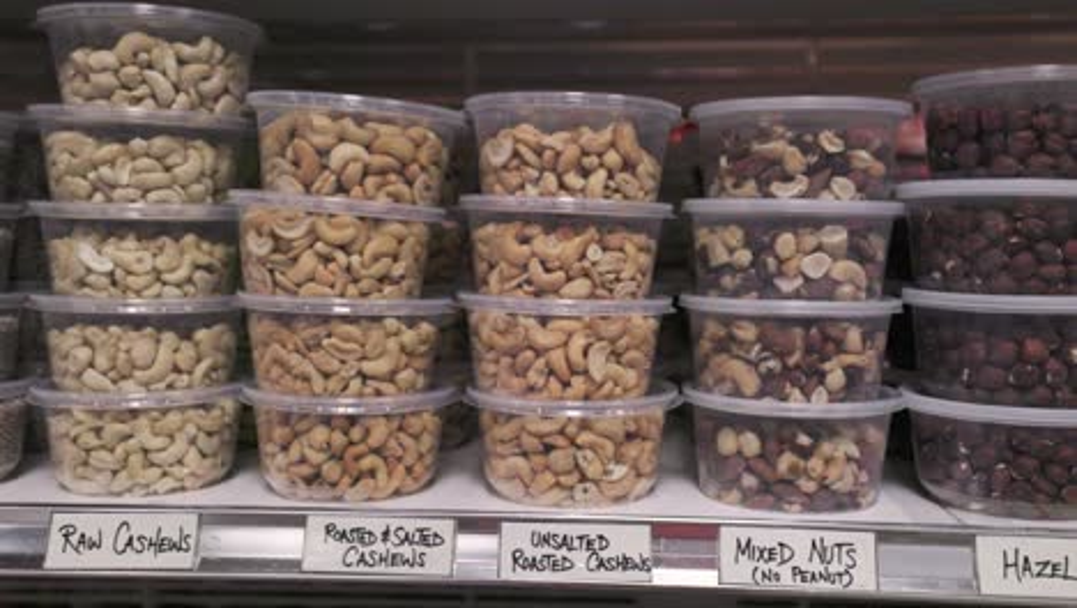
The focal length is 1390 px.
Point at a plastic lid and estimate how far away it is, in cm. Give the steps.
Location: (136, 118)
Endpoints: (28, 111), (251, 125)
Size in pixels = √((251 − 28)² + (125 − 111)²) = 223 px
True size ≈ 12.1 cm
Depth = focal length × true size / size in pixels = 1390 × 12.1 / 223 = 75.4 cm
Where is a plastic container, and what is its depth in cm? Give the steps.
Location: (790, 247)
Endpoints: (696, 247), (887, 249)
Size in pixels = √((887 − 696)² + (249 − 247)²) = 191 px
True size ≈ 10.3 cm
Depth = focal length × true size / size in pixels = 1390 × 10.3 / 191 = 75.0 cm
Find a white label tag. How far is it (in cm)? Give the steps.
Location: (797, 558)
Endpoints: (719, 553), (875, 563)
Size in pixels = √((875 − 719)² + (563 − 553)²) = 156 px
True size ≈ 7.8 cm
Depth = focal length × true size / size in pixels = 1390 × 7.8 / 156 = 69.5 cm
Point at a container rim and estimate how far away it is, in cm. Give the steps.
Location: (795, 408)
Endpoints: (684, 399), (903, 408)
Size in pixels = √((903 − 684)² + (408 − 399)²) = 219 px
True size ≈ 11.9 cm
Depth = focal length × true size / size in pixels = 1390 × 11.9 / 219 = 75.5 cm
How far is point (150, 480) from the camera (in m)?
0.750
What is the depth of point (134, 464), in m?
0.749
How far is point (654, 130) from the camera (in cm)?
77.4
